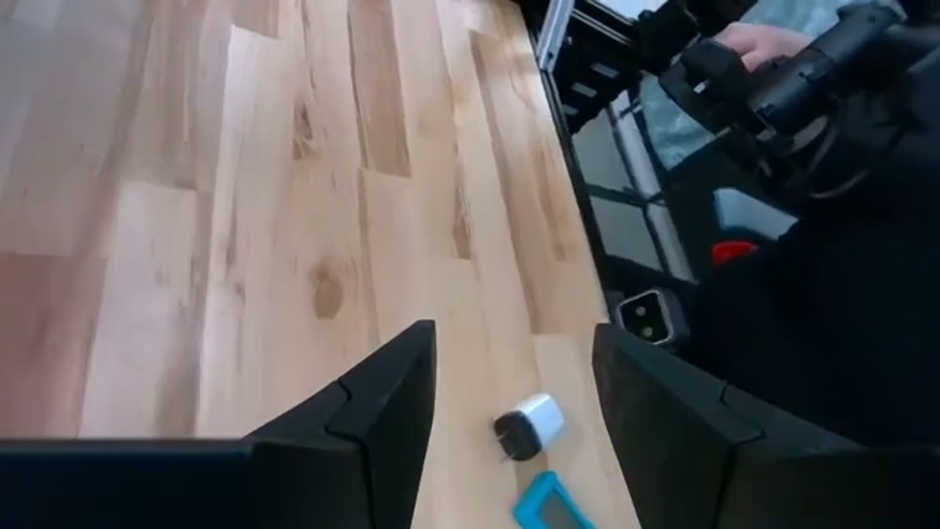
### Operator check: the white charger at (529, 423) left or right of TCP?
right

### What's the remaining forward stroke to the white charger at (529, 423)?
roughly 5.7 inches

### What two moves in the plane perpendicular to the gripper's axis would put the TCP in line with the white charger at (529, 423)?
0.9 inches to the right, then 5.2 inches down

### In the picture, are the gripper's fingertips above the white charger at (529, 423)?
yes

